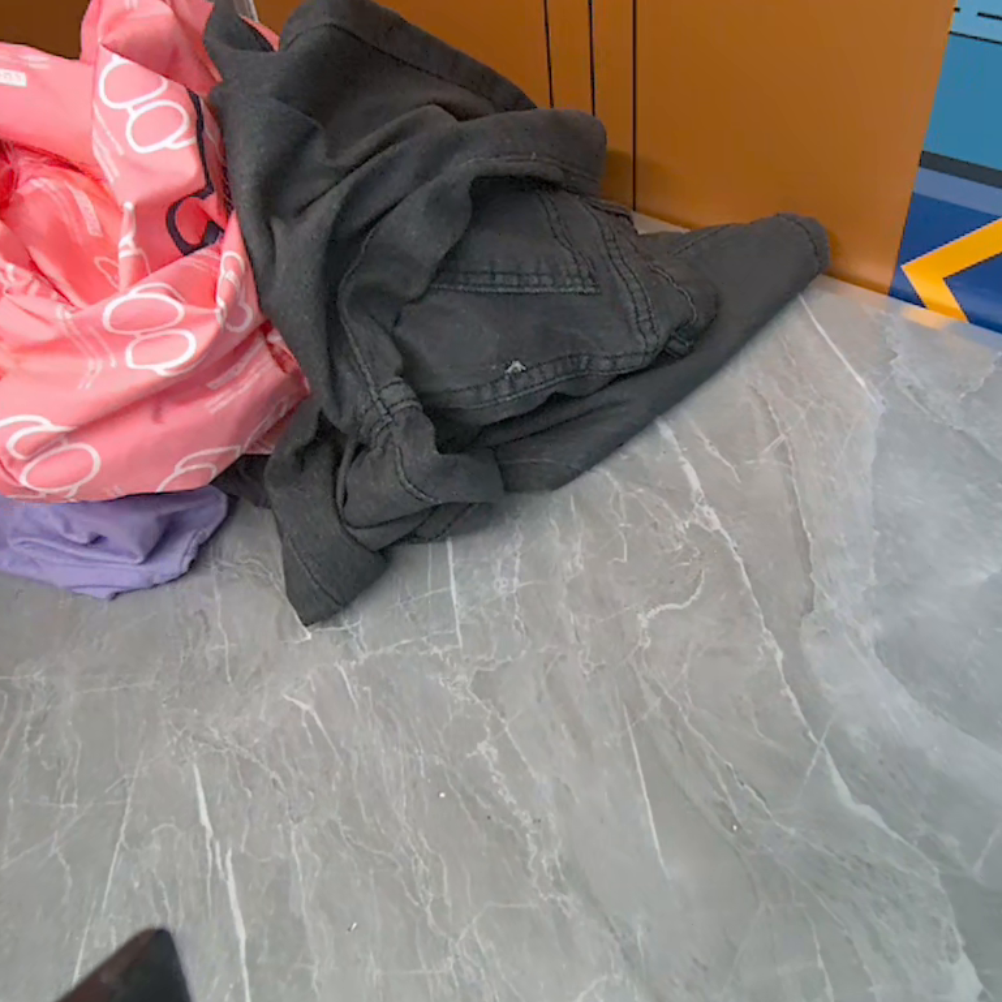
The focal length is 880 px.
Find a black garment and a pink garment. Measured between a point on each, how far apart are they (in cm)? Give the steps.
Black garment: pixel (498, 329), depth ≈ 41.6 cm
Pink garment: pixel (107, 373), depth ≈ 31.7 cm
Offset across the image ≈ 13.0 cm
Depth offset = 41.6 - 31.7 = 9.9 cm
Straight-line distance = √(offset across the image² + depth offset²) = √(13.0² + 9.9²) = 16.3 cm
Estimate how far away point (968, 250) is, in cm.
54.9
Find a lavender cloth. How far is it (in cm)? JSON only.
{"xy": [98, 546], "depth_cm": 40.0}
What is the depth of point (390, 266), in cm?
39.0
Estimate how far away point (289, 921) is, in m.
0.316
